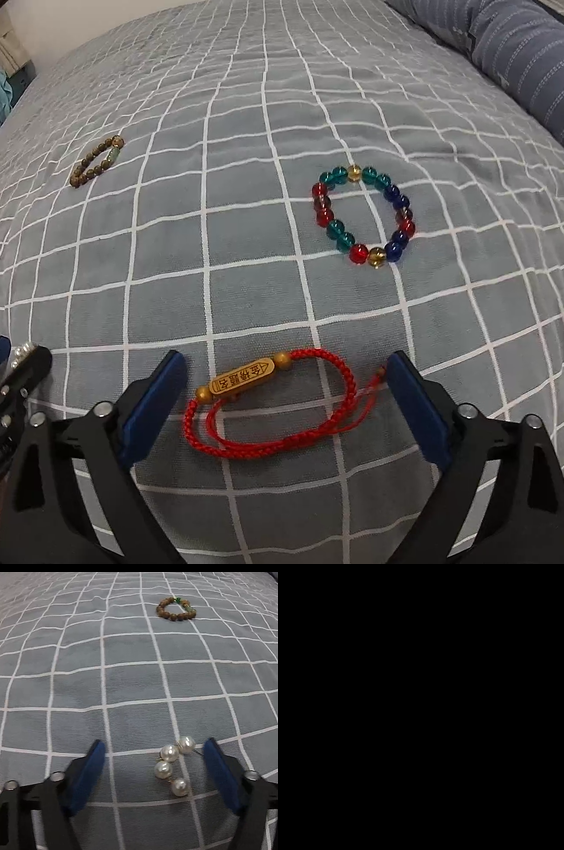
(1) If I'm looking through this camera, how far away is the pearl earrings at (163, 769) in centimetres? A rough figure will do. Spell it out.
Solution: ten centimetres
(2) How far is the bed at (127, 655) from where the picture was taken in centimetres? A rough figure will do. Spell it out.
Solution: fifteen centimetres
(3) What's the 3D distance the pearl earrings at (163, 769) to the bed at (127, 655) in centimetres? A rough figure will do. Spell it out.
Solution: ten centimetres
